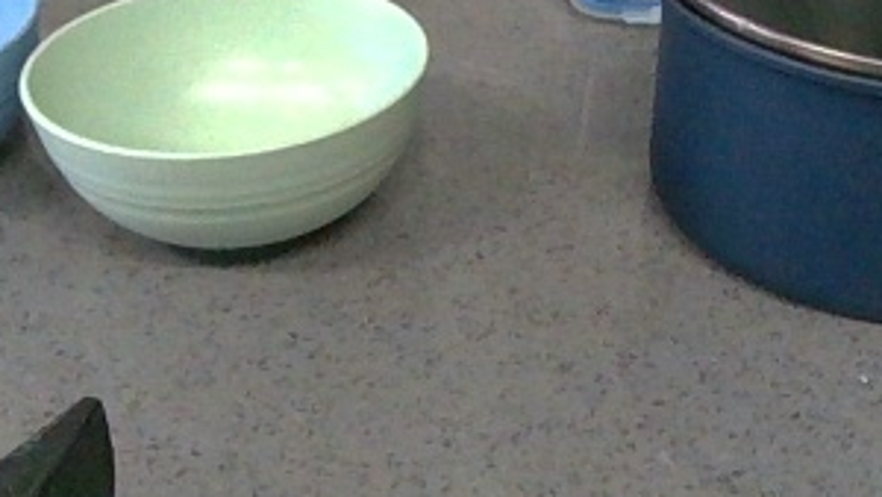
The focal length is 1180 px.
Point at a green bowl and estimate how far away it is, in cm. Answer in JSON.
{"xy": [221, 113], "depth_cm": 43.8}
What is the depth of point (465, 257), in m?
0.38
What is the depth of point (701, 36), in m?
0.35
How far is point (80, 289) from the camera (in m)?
0.37
